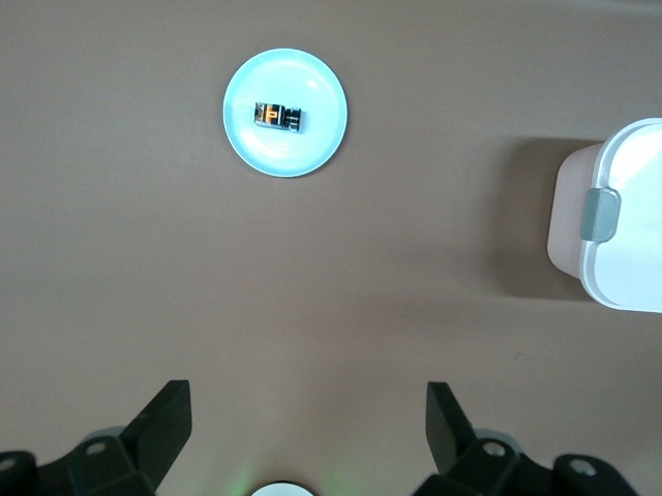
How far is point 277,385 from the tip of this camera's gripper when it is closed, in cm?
55.4

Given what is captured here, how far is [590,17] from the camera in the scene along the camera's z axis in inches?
23.45

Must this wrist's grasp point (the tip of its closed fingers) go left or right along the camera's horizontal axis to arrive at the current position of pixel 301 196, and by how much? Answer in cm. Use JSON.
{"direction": "left", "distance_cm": 4.1}

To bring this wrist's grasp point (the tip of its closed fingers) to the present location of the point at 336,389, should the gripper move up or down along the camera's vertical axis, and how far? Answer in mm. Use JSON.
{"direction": "down", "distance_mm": 172}

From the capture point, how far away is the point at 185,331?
2.191 feet

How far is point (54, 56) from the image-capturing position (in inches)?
23.51

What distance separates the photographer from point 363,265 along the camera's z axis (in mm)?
653

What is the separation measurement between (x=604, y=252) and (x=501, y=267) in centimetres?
17.4

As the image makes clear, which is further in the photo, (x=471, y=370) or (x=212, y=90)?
(x=471, y=370)

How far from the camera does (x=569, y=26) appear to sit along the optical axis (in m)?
0.597

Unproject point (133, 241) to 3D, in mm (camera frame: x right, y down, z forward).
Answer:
(-323, -18, 643)

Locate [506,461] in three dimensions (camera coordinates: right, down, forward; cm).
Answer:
(4.3, 5.2, 9.9)

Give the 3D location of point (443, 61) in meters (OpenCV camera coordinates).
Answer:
(0.165, -0.290, 0.604)

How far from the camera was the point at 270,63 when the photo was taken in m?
0.591

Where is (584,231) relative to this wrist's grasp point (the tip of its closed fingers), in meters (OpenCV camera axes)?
(0.324, -0.088, 0.334)

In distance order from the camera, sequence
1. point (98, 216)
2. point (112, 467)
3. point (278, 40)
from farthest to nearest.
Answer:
1. point (98, 216)
2. point (278, 40)
3. point (112, 467)

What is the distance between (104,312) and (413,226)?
527 millimetres

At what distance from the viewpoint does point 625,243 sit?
1.623 feet

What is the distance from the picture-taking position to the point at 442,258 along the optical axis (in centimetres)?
65.3

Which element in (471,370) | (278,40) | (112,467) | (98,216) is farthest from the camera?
(471,370)

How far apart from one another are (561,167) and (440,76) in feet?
0.762

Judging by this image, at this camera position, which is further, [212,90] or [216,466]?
[216,466]

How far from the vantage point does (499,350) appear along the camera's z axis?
26.75 inches

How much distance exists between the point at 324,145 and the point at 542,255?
1.300 ft

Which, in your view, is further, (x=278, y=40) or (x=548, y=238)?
(x=548, y=238)

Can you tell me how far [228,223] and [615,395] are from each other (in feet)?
2.386

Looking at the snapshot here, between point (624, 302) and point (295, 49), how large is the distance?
574 millimetres
